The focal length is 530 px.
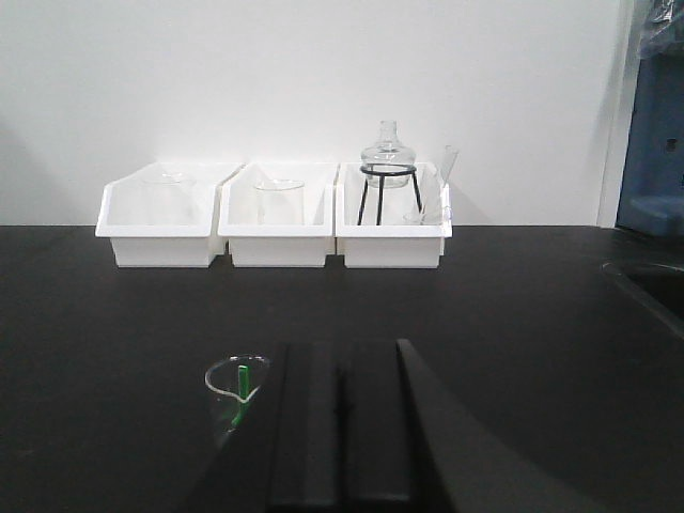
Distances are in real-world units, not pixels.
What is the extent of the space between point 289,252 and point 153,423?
341mm

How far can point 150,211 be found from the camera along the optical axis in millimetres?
818

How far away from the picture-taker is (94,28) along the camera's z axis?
84.3 centimetres

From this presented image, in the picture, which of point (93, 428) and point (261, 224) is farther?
point (261, 224)

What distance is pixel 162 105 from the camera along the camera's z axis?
876 mm

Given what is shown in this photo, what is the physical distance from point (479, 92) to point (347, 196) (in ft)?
0.925

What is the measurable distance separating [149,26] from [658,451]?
85.5 centimetres

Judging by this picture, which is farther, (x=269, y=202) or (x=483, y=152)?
(x=483, y=152)

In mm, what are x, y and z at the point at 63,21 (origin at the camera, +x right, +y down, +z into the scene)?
(-439, -345, 841)

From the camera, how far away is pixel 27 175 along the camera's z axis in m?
0.920

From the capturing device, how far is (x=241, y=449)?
0.081m

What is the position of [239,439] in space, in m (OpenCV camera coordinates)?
(-0.016, 0.032, 0.084)

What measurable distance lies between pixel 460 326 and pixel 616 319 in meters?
0.174

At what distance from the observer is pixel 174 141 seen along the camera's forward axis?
89.5cm

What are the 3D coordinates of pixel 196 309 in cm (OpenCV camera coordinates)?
(-16.6, 8.0, 60.5)

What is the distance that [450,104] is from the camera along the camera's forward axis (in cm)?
86.1

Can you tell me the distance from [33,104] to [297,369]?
960 millimetres

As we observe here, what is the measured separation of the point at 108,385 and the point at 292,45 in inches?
23.21

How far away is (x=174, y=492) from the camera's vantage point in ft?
1.135

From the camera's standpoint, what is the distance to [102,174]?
36.06 inches

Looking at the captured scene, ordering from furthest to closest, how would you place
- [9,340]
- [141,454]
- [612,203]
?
[612,203] → [9,340] → [141,454]

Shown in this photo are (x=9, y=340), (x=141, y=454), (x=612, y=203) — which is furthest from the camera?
(x=612, y=203)

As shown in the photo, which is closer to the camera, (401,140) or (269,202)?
(269,202)
